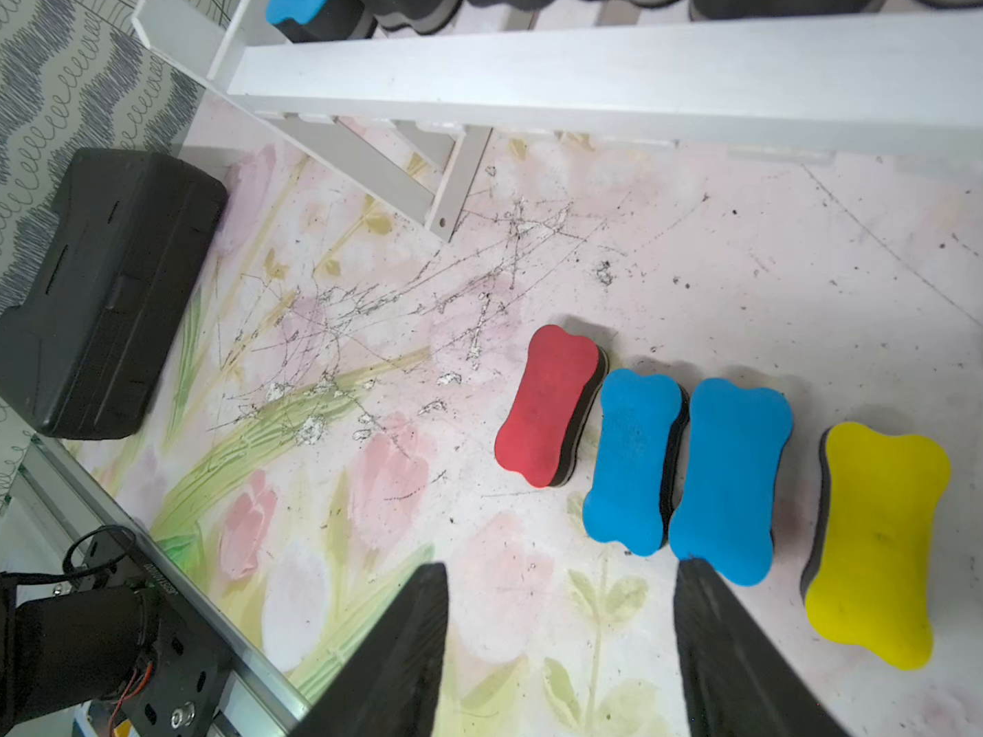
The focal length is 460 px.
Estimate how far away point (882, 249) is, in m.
0.20
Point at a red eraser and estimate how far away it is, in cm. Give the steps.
Location: (548, 409)
Edge pixels: (515, 395), (586, 420)
Span in the image = sqrt((586 - 515)**2 + (420 - 395)**2) = 75 px
True span ~ 3.8 cm
Depth = focal length * true span / span in the image = 460 * 3.8 / 75 = 23.3 cm
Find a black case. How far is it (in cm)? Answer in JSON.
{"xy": [97, 291], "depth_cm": 37.2}
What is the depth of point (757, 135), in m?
0.09
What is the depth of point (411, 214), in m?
0.28
